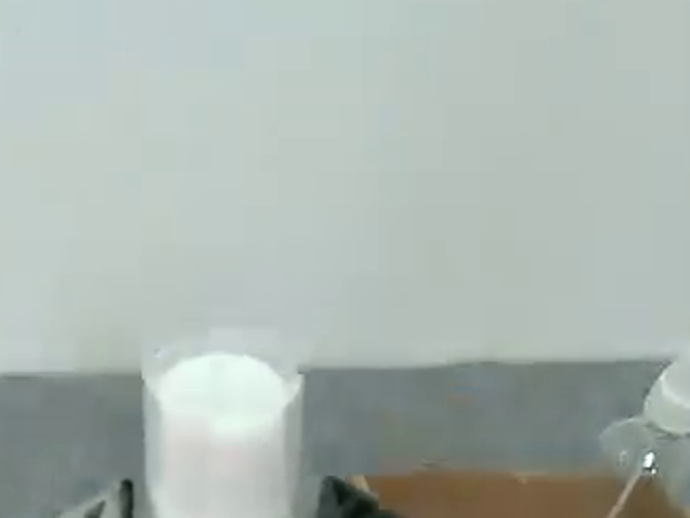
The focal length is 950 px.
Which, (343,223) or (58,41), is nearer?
(58,41)

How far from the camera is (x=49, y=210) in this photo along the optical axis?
48.7 cm

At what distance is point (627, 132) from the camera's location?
1.881ft

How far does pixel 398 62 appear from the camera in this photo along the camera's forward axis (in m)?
0.507

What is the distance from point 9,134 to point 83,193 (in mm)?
48

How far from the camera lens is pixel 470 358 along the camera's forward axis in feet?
2.041

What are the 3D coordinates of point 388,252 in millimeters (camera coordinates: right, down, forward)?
(25, -3, 567)

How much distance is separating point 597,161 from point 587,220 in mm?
39

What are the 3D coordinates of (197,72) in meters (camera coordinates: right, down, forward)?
(-0.073, -0.092, 0.475)

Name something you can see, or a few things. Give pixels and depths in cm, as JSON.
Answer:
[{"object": "plain white wall", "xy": [244, 43], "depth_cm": 47.5}]

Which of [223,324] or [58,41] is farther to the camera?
[223,324]

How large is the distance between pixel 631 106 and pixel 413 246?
5.54 inches

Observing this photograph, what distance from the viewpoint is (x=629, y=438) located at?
43.4 cm

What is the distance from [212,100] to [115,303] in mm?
129

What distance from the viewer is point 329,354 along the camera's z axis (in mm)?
581

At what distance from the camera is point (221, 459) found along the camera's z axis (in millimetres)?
110

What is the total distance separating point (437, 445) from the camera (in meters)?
0.523
